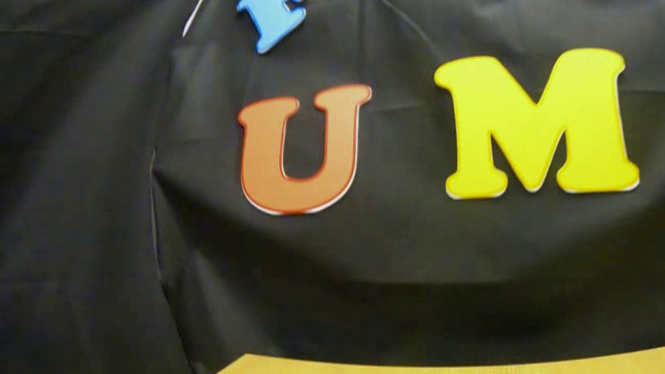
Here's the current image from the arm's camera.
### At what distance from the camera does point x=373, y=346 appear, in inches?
21.3

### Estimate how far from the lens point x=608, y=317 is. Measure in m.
0.354

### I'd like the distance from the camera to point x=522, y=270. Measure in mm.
436

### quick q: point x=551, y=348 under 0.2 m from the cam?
Nope.

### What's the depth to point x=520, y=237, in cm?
44.7

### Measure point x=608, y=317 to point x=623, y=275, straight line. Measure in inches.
3.5

